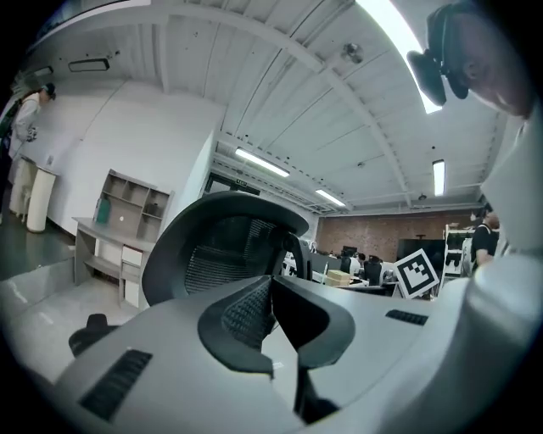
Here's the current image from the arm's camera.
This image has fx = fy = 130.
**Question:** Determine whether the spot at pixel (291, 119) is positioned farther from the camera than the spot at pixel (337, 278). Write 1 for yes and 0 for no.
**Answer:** 1

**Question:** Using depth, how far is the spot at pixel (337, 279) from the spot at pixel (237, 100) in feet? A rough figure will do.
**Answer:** roughly 9 ft

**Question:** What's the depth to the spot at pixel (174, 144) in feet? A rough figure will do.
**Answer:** roughly 4 ft

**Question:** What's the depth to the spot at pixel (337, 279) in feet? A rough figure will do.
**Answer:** roughly 4 ft

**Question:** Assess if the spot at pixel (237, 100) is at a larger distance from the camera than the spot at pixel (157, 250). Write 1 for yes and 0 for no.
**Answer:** 1

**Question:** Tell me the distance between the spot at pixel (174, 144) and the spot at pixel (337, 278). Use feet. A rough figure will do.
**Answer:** roughly 8 ft

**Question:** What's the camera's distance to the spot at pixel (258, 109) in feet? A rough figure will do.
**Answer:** roughly 5 ft

